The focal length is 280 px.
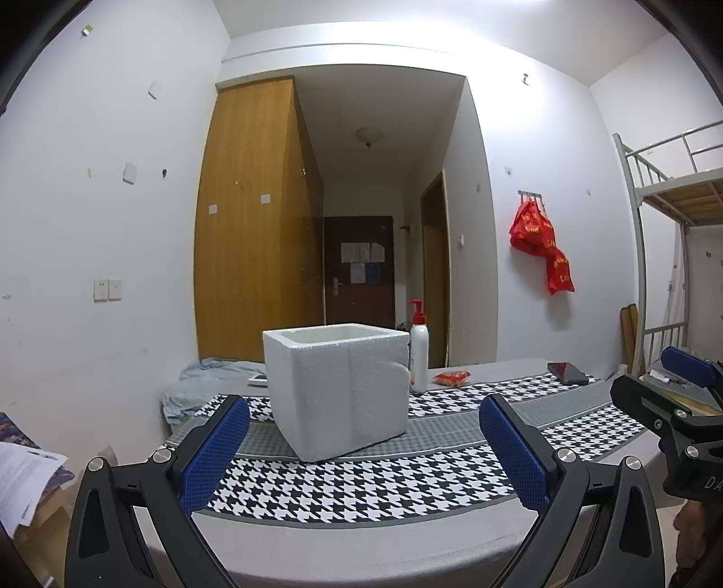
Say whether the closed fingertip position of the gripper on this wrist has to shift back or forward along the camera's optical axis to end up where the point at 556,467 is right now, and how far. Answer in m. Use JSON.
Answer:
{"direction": "back", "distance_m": 0.072}

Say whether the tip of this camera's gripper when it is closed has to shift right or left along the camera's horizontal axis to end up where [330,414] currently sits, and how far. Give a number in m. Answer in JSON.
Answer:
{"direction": "left", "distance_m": 0.041}

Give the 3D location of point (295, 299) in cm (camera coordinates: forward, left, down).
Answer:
(202.1, 50.7, -11.2)

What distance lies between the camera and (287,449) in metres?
0.37

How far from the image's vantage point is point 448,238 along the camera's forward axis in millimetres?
2315

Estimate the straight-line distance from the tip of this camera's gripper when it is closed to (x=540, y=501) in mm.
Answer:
94

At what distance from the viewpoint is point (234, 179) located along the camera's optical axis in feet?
4.86

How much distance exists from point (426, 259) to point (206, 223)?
7.546 feet

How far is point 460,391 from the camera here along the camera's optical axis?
571mm

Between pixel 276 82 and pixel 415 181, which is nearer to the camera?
pixel 276 82

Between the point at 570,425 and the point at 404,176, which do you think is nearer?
the point at 570,425

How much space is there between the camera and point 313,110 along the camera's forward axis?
6.427ft

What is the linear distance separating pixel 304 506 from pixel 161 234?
4.846ft

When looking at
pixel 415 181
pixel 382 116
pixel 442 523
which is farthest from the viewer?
pixel 415 181

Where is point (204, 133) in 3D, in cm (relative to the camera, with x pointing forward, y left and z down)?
(138.0, 109.3, -124.7)

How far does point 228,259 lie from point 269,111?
106.7 centimetres

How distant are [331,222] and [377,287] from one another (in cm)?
121.1

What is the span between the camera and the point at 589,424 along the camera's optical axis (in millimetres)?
330

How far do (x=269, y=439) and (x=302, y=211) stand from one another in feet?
7.12

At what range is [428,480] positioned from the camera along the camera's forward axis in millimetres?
290

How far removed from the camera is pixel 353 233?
4070 mm

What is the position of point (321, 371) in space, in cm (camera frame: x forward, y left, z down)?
(32.6, 5.0, 6.8)

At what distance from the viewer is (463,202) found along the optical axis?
1.90 meters

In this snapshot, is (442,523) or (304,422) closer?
(442,523)

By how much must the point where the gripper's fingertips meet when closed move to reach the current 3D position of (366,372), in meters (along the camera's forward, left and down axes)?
(0.232, -0.004, 0.041)

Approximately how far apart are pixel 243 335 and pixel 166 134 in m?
1.30

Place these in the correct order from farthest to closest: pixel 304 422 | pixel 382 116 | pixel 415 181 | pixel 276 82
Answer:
pixel 415 181 > pixel 382 116 > pixel 276 82 > pixel 304 422
